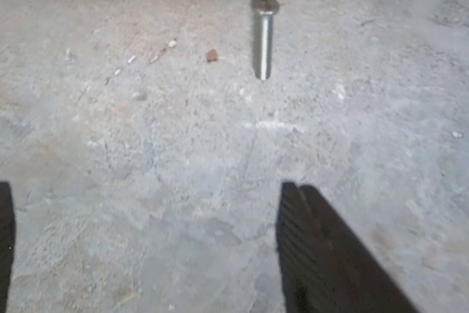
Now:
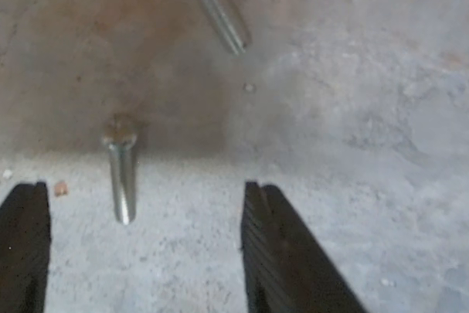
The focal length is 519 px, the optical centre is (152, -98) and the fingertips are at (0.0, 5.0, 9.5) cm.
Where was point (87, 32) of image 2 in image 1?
out of view
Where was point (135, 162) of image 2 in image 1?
[270, 35]
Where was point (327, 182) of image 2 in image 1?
[415, 52]
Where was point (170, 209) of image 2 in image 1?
[294, 72]
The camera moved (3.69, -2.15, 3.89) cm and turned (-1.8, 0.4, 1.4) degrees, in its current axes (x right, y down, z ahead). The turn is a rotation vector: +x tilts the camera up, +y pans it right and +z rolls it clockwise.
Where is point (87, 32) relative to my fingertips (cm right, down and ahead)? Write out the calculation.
Same point in image 1: out of view, so can't triangulate
Estimated depth ≈ 10.3 cm
Right of the camera ≈ -1.3 cm
Down from the camera ≈ 2.4 cm
From the fingertips = (right, down, depth) - fingertips = (-1.3, 2.4, 10.3) - (0.0, 5.0, 9.5) = (-1.3, -2.6, 0.8) cm
Between the fingers? no
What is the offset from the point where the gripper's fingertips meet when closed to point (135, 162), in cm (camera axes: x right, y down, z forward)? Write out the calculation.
Same point in image 1: (270, 35)
Lens distortion: small
Corrected for the turn = (270, 35) rotated by (1.8, -0.4, -1.4) degrees = (268, 15)
Parallax in y = 15 - 162 = -147 px
Pixels from centre = 15 - (-98) = 113 px
Depth = (focal length * move down - pixels from centre * move ahead) / parallax = (519 * (-2.15) - 113 * 3.89) / (-147) = (-1115.85 - 439.57) / (-147) = -1555.42 / (-147) = 10.6 cm
Right of the camera ≈ -0.3 cm
Down from the camera ≈ 5.0 cm
From the fingertips = (right, down, depth) - fingertips = (-0.3, 5.0, 10.6) - (0.0, 5.0, 9.5) = (-0.3, 0.0, 1.1) cm
Between the fingers? maybe
